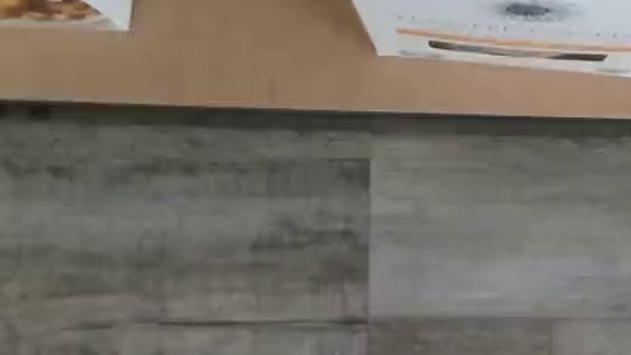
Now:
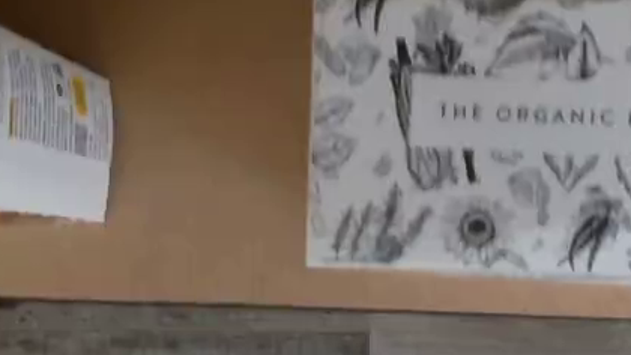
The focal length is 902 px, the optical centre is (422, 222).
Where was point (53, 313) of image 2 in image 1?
[78, 142]
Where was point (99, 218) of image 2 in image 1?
[125, 27]
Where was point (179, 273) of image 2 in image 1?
[196, 78]
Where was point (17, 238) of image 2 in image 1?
[48, 46]
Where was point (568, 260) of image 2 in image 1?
out of view
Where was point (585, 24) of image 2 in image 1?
out of view
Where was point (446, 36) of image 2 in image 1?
out of view
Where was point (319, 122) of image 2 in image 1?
out of view
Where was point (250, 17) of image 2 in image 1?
out of view
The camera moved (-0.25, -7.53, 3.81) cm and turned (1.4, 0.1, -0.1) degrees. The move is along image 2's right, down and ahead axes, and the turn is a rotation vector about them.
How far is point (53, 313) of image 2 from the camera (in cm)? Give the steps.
Same point in image 1: (78, 142)
Lens distortion: small
Corrected for the turn = (78, 142) rotated by (-1.4, -0.1, 0.1) degrees = (77, 164)
Disparity in y = 164 - 313 = -149 px
Pixels from centre = 164 - 222 = -58 px
Depth = (focal length · move down - pixels from centre · move ahead) / disparity = (902 · (-7.53) - (-58) · 3.81) / (-149) = (-6792.06 - (-220.98)) / (-149) = -6571.08 / (-149) = 44.1 cm
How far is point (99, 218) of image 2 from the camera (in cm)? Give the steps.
Same point in image 1: (125, 27)
Lens distortion: small
Corrected for the turn = (125, 27) rotated by (-1.4, -0.1, 0.1) degrees = (125, 49)
Disparity in y = 49 - 218 = -169 px
Pixels from centre = 49 - 222 = -173 px
Depth = (focal length · move down - pixels from centre · move ahead) / disparity = (902 · (-7.53) - (-173) · 3.81) / (-169) = (-6792.06 - (-659.13)) / (-169) = -6132.93 / (-169) = 36.3 cm
